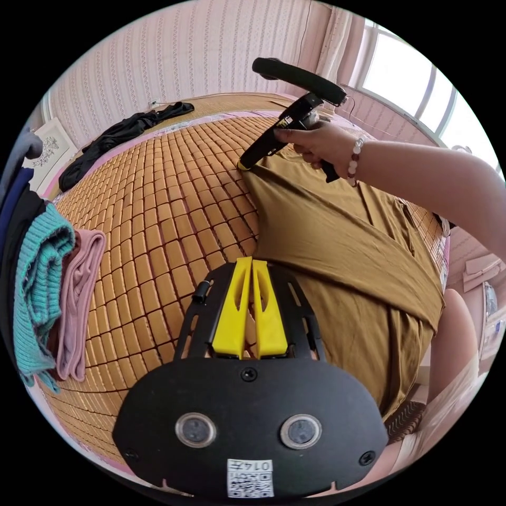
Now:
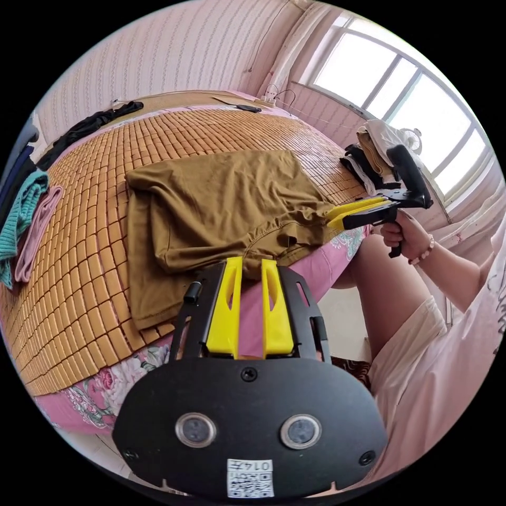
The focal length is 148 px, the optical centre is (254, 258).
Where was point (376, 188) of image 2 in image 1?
[450, 228]
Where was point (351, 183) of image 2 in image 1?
[434, 225]
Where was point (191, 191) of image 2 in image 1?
[352, 280]
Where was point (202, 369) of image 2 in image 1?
on the gripper
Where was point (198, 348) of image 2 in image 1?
on the gripper
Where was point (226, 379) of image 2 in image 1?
on the gripper
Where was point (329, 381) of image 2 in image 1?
on the gripper
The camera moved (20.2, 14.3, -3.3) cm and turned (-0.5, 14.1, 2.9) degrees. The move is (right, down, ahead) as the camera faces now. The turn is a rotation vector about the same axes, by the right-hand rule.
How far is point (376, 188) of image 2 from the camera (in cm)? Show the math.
In image 1: (450, 228)
Lens distortion: too large to triangulate
Estimated depth ≈ 49.4 cm
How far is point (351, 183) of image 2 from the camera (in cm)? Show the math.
In image 1: (434, 225)
Lens distortion: too large to triangulate
Estimated depth ≈ 49.3 cm
